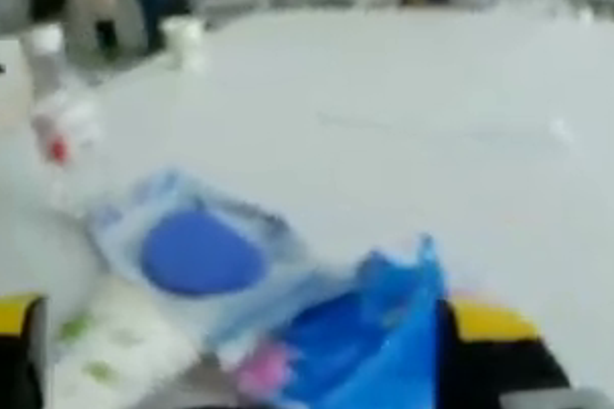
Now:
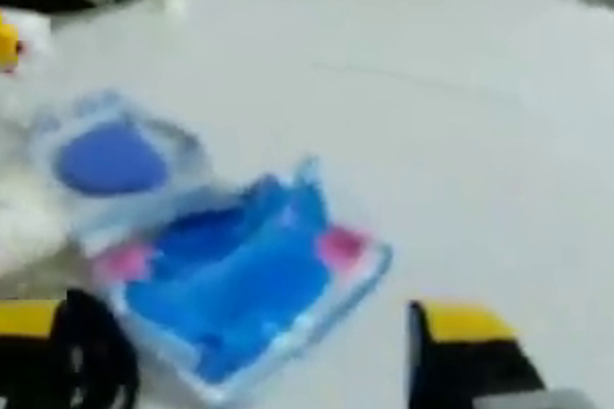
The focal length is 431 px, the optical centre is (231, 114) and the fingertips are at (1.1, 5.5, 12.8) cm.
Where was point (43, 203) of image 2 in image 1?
[165, 321]
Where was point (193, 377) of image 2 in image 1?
out of view
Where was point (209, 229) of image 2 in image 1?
[332, 318]
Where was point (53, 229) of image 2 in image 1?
[184, 349]
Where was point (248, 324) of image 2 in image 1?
[401, 404]
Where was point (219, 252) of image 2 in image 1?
[354, 341]
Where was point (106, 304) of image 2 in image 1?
out of view
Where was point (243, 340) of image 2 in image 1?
out of view
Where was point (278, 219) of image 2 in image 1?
[416, 301]
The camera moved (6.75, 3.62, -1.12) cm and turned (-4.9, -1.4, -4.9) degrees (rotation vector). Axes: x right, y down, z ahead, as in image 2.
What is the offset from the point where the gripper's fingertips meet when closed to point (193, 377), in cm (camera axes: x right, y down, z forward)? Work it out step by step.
Match in image 1: out of view, so can't triangulate
Depth by eye ≈ 15.6 cm
Right of the camera ≈ -1.6 cm
Down from the camera ≈ 11.1 cm
From the fingertips = (right, down, depth) − fingertips = (-1.6, 11.1, 15.6) − (1.1, 5.5, 12.8) = (-2.7, 5.6, 2.8) cm
If I closed now, would that point be between the fingertips? no
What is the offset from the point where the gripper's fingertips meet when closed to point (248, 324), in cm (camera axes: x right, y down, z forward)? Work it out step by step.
Match in image 1: (401, 404)
Lens distortion: too large to triangulate
Depth by eye ≈ 18.4 cm
Right of the camera ≈ 0.8 cm
Down from the camera ≈ 9.9 cm
From the fingertips = (right, down, depth) − fingertips = (0.8, 9.9, 18.4) − (1.1, 5.5, 12.8) = (-0.3, 4.4, 5.6) cm
If I closed now, would that point be between the fingertips? no
